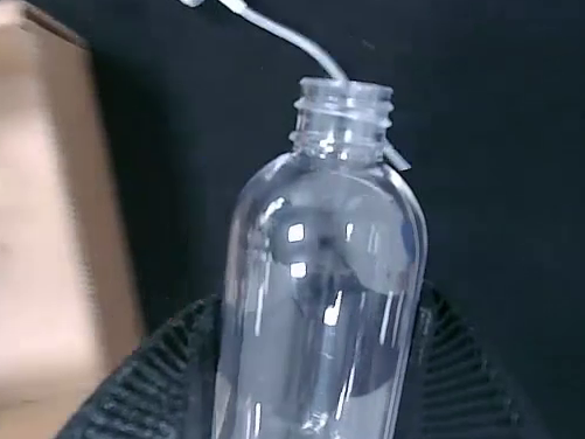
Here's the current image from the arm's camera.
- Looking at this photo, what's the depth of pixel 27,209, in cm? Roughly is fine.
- ~22cm
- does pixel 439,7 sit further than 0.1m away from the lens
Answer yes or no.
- yes
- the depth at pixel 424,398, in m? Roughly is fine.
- ~0.10m
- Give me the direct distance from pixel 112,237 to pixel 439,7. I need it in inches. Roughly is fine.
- ~6in
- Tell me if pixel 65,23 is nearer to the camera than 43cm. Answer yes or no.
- yes
